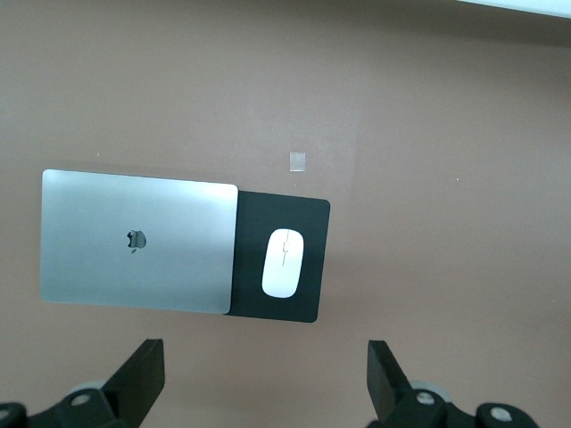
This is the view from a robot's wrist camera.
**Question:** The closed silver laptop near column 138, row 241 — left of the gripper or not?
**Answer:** Yes.

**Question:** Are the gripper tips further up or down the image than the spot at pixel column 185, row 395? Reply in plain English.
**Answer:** The gripper tips are further up in the image.

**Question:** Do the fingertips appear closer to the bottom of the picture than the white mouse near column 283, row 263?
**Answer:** Yes.

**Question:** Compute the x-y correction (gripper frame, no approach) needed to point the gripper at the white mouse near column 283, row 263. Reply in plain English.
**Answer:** The gripper should go 0.1 cm to the right and 4.7 cm down.

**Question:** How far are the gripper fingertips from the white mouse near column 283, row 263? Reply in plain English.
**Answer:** Approximately 39.9 cm.

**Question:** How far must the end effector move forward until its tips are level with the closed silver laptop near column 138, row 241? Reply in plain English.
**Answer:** That'd be 38.2 cm.

